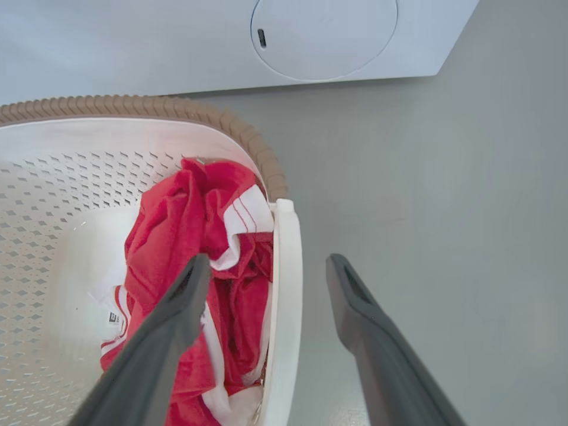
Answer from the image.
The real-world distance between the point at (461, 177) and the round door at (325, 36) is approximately 6.7 inches.
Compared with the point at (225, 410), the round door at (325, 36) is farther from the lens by 1.7 inches.
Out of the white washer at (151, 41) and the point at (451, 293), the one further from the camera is the point at (451, 293).
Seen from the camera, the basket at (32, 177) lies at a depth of 9.2 inches.
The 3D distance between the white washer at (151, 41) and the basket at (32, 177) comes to 6.1 inches.
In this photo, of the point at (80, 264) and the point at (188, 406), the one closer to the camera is the point at (188, 406).
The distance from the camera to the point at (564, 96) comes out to 10.7 inches.
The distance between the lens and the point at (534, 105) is 10.8 inches.
